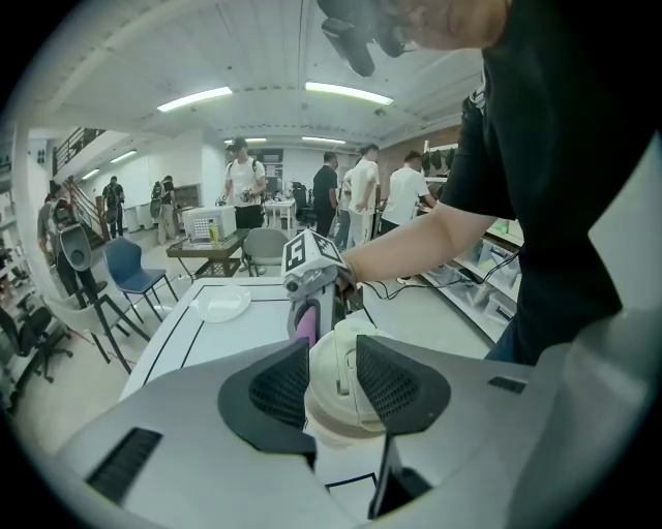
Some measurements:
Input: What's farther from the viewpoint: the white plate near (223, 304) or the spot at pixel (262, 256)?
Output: the spot at pixel (262, 256)
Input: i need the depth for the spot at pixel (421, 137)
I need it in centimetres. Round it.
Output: 275 centimetres, roughly.
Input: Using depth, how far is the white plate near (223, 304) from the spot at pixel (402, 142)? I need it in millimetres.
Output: The distance is about 5089 millimetres.
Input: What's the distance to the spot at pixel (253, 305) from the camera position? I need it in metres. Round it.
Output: Around 0.41 metres.
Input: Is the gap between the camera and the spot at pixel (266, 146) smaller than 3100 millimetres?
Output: no
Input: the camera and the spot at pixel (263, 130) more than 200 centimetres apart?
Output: yes
